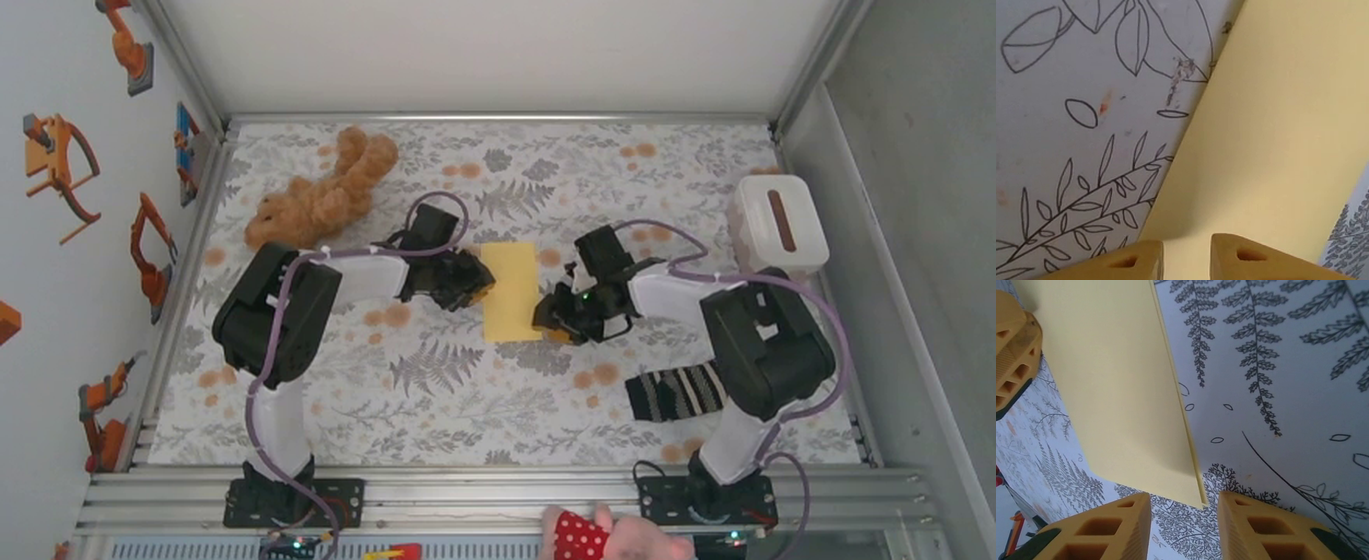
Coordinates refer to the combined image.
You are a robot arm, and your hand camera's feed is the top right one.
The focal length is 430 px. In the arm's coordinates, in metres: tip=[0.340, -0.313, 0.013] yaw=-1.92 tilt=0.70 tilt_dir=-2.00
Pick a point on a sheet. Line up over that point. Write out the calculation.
Sheet: at (1323, 84)
Where the gripper would land: (1174, 247)
Gap right in the picture ≈ 0.049 m
Gap up in the picture ≈ 0.024 m
Picture right, in the arm's axes = (cos(yaw), sin(yaw)) = (cos(-1.92), sin(-1.92)) = (-0.342, -0.940)
Picture up, in the arm's axes = (-sin(yaw), cos(yaw)) = (0.940, -0.342)
Move = gap right × picture right + gap up × picture up = 0.049 × (-0.342, -0.940) + 0.024 × (0.940, -0.342) = (0.006, -0.054) m
Target = tip + move = (0.340, -0.313) + (0.006, -0.054) = (0.346, -0.367) m
Distance to move = √(0.006² + (-0.054)²) = 0.054 m
Lined up before the move (within 0.02 m)? 0.054 ≥ 0.02, so no
